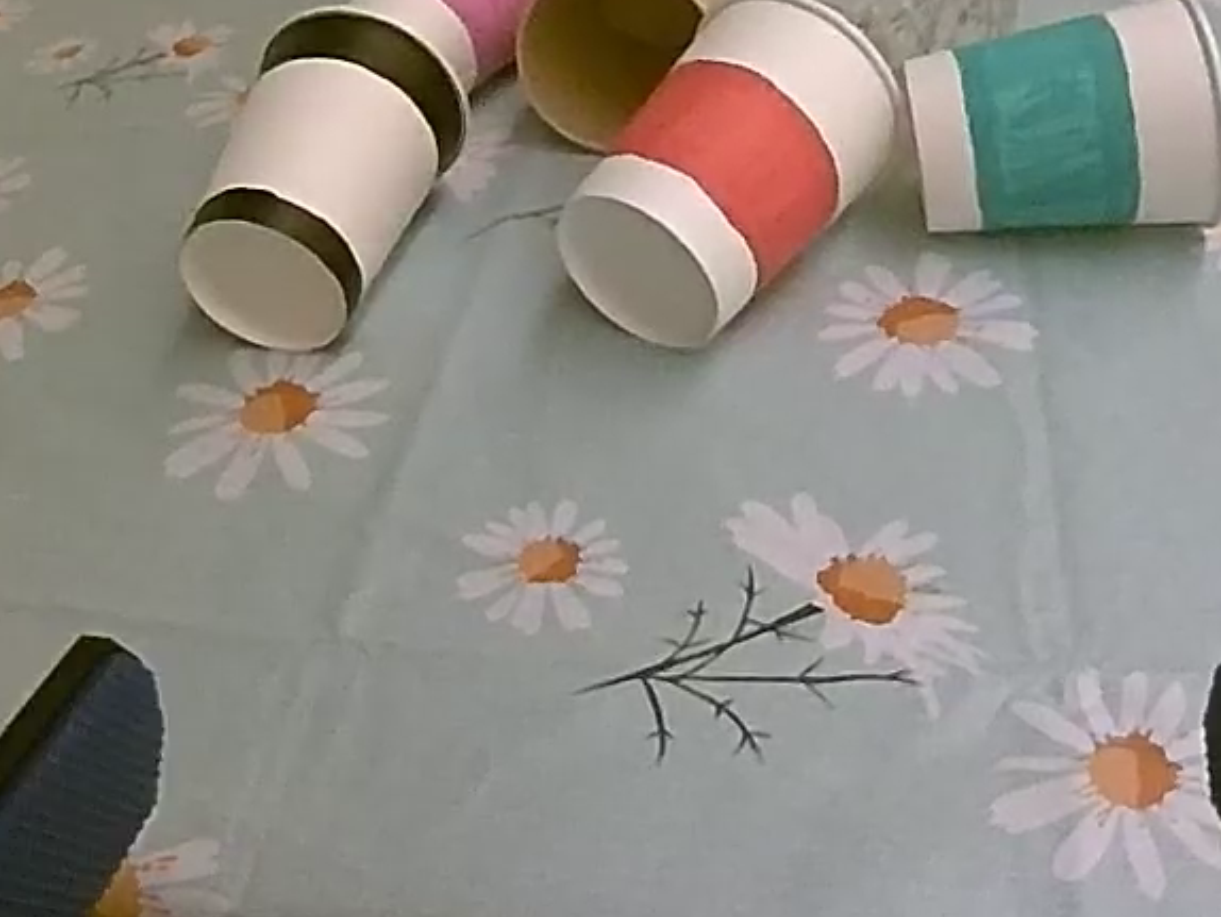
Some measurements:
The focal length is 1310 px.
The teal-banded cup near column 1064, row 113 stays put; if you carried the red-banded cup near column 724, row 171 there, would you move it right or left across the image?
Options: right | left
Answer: right
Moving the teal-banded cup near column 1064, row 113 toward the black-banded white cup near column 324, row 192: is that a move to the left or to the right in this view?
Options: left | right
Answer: left
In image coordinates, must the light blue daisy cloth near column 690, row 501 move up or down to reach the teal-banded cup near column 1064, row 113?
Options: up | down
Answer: up
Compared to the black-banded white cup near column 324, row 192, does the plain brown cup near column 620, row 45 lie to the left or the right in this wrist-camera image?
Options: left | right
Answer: right
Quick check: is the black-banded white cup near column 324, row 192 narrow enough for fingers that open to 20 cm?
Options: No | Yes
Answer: Yes
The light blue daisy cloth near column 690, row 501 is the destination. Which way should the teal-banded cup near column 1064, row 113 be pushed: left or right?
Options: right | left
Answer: left
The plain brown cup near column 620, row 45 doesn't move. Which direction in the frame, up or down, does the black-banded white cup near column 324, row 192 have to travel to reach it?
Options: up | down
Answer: up
